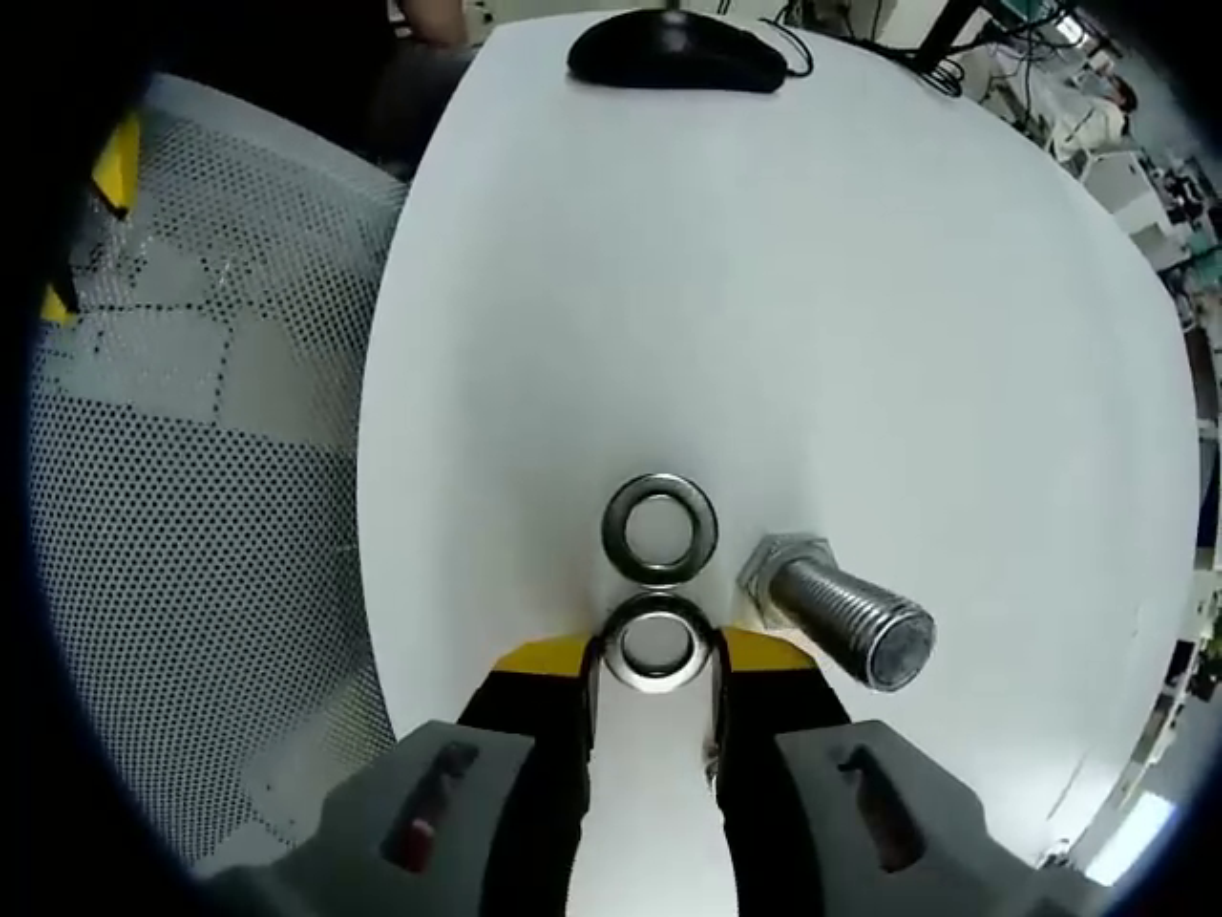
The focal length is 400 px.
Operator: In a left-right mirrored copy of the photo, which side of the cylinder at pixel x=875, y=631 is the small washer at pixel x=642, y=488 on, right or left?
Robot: Right.
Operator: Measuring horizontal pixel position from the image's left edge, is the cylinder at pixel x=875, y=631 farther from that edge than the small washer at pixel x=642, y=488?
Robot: Yes.
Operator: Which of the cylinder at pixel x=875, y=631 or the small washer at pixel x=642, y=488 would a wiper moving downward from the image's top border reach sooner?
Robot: The small washer.
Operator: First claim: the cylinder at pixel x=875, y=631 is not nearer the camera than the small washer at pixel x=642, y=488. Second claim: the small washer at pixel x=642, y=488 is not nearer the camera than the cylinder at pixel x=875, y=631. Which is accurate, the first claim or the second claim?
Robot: The second claim.
